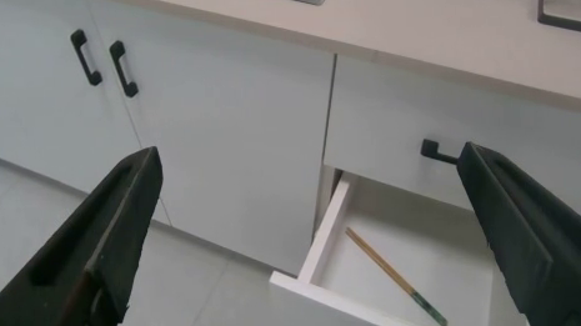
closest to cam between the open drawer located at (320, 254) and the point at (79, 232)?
point at (79, 232)

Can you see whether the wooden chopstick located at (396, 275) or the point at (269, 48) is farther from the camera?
wooden chopstick located at (396, 275)

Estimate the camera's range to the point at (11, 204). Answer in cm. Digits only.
110.4

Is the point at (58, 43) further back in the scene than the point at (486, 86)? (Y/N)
Y.

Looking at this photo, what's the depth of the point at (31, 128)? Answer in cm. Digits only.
87.0

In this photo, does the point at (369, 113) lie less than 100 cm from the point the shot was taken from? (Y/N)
Y.

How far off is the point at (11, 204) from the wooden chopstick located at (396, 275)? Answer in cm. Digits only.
104.5

